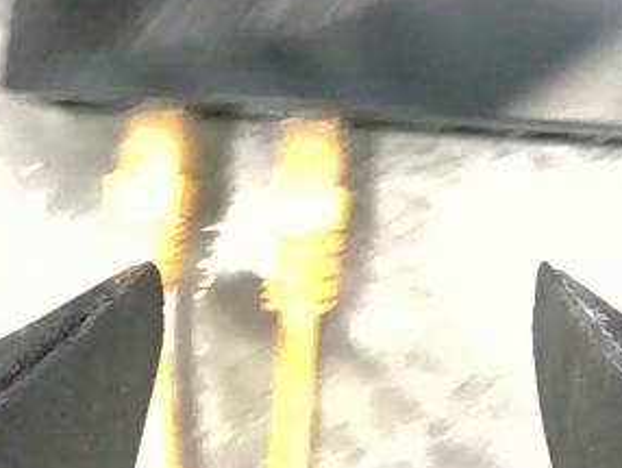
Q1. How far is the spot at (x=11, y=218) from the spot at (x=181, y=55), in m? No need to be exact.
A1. 0.06 m

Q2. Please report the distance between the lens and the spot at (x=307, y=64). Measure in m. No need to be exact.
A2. 0.14 m

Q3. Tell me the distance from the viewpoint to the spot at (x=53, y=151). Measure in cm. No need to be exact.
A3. 18 cm

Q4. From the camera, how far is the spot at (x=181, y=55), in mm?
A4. 149 mm

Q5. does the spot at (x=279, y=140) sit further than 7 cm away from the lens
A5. yep

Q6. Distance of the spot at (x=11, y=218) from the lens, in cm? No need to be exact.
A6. 18 cm

